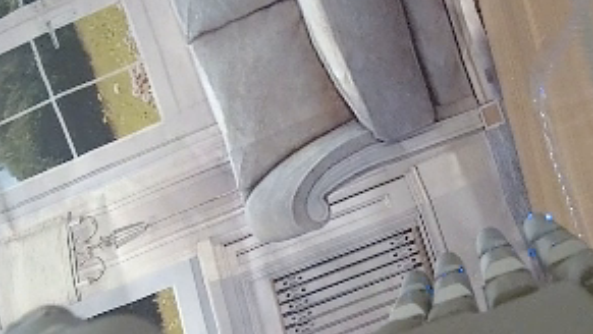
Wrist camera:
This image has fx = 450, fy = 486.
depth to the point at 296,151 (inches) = 22.5
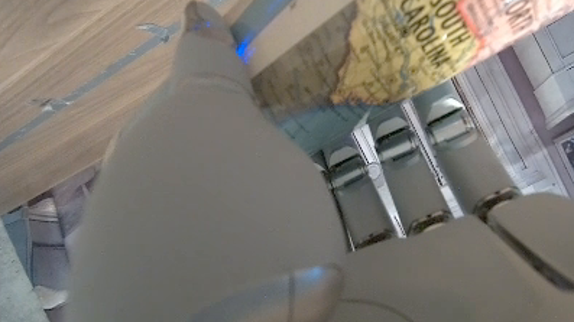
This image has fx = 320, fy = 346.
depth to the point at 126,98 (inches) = 19.1
